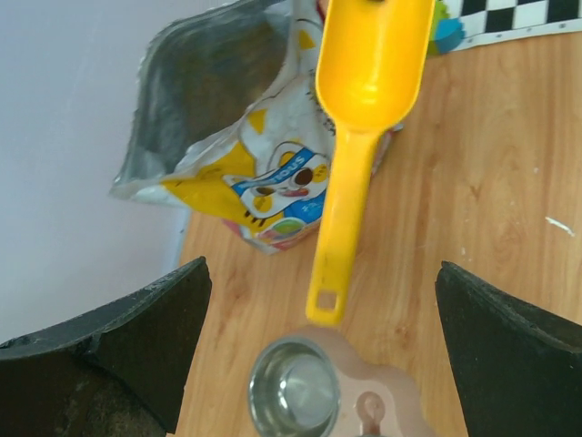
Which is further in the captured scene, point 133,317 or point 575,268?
point 575,268

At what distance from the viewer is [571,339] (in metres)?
0.075

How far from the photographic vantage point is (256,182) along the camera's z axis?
38.9 centimetres

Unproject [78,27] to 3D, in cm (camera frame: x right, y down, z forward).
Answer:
(-31.5, -28.4, 61.5)

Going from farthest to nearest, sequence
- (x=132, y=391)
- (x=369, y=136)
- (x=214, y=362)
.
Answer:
(x=214, y=362)
(x=369, y=136)
(x=132, y=391)

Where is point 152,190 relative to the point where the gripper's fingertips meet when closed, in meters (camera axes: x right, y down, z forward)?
(-0.139, -0.044, 0.226)

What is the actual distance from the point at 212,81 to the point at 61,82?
1.002ft

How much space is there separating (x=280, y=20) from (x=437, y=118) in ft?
0.884

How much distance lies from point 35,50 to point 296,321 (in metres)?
0.519

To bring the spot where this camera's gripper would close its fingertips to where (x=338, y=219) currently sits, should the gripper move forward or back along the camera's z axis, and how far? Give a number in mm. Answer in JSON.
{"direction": "forward", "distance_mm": 65}

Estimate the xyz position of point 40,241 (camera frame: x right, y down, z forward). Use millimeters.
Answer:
(-349, 33, 580)

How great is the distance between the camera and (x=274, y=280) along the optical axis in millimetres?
598

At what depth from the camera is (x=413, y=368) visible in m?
0.450

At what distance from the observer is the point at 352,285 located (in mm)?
524

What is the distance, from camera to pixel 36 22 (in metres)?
0.572

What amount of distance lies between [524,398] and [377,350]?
42.4cm

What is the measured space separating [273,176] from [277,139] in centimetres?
4.3

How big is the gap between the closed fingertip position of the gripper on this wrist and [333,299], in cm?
8.8

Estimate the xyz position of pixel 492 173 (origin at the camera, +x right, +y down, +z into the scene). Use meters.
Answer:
(0.246, -0.055, 0.460)

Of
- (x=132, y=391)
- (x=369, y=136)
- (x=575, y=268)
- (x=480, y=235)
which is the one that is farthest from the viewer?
(x=480, y=235)

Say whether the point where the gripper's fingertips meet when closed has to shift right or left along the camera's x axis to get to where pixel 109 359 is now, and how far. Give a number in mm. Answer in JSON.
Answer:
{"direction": "left", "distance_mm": 49}

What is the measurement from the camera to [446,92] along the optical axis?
0.524 meters

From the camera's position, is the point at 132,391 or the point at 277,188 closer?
the point at 132,391

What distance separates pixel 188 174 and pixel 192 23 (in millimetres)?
134

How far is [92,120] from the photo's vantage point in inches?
24.94

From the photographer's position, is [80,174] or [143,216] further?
[143,216]

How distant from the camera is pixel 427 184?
0.503 meters
